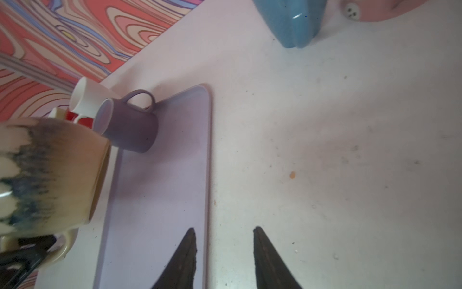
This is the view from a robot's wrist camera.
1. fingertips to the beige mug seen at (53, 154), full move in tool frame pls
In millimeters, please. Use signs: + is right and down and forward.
(-145, -17, 63)
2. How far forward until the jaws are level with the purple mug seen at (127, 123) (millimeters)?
216
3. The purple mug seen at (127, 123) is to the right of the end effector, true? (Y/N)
N
